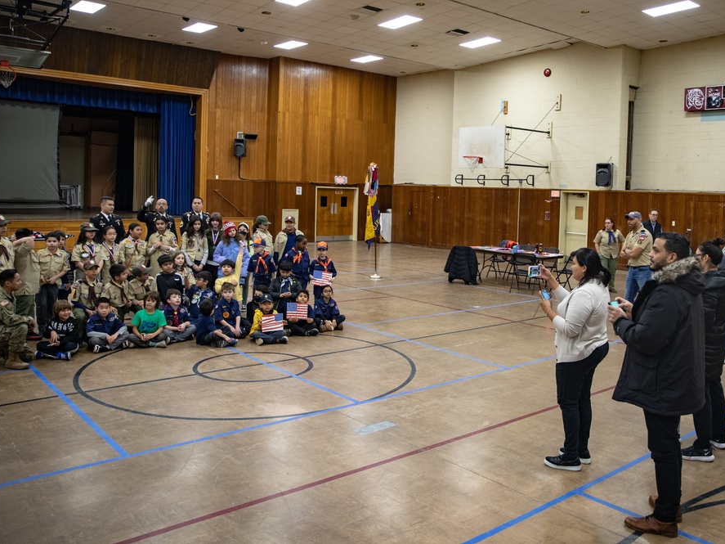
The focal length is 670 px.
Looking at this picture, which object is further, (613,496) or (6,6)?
(6,6)

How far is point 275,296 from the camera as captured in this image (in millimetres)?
9570

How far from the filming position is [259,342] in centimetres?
890

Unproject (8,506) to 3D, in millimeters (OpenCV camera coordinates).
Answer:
(-2278, 1510, 4343)

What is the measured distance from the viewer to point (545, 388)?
7.27 m

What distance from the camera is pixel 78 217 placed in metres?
20.3

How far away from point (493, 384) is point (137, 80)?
1721 centimetres

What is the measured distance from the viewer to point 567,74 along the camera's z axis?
20.1 metres

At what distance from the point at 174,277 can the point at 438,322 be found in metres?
4.23

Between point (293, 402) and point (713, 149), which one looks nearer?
point (293, 402)

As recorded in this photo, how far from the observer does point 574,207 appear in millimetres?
20520

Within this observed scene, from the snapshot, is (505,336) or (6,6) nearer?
(505,336)

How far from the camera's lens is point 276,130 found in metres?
23.1

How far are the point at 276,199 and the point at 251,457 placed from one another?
18.8 metres

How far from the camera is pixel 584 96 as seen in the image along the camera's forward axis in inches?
773

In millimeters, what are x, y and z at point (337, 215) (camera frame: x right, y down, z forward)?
(-940, -2164, 25747)

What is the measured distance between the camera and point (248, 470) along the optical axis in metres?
4.97

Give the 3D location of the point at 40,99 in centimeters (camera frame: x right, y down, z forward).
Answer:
(-937, -502, 1963)

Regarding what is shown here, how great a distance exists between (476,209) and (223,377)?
16802 millimetres

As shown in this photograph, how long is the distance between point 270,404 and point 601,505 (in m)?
3.22

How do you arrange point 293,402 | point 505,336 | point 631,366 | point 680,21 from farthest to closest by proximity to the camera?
point 680,21 > point 505,336 > point 293,402 > point 631,366

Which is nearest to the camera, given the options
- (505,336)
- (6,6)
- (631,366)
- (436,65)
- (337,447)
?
(631,366)

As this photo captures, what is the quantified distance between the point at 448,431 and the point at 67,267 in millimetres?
5889
